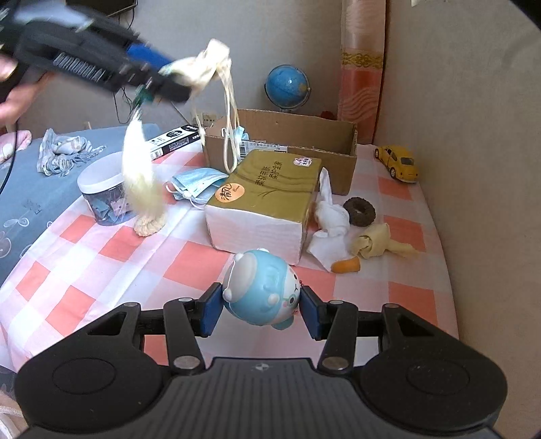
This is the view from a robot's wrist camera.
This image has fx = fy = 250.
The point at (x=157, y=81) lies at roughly 0.140 m from the camera.
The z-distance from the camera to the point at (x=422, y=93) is 0.362 m.
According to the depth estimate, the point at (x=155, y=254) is 0.264 m from the camera.
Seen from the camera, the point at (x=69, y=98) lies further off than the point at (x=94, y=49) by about 1.284 m.
